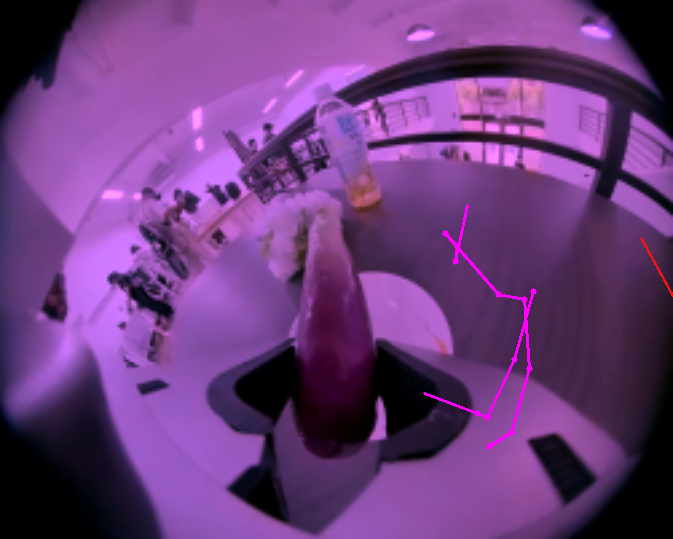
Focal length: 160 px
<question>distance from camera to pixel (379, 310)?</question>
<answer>15.1 cm</answer>
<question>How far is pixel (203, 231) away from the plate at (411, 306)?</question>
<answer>191.1 cm</answer>
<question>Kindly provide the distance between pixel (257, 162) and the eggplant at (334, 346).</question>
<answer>185.3 cm</answer>
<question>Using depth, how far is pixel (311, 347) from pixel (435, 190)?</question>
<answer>31.0 cm</answer>
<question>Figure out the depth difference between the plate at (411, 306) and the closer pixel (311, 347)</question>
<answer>6.8 cm</answer>
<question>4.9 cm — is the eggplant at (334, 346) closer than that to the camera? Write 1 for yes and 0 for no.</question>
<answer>0</answer>
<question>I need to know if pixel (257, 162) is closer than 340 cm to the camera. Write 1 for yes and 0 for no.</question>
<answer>1</answer>
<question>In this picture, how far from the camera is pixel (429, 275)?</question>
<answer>15.4 cm</answer>
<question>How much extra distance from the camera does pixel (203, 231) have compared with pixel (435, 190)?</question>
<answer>108.3 cm</answer>
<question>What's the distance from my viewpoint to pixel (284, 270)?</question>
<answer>22.4 cm</answer>
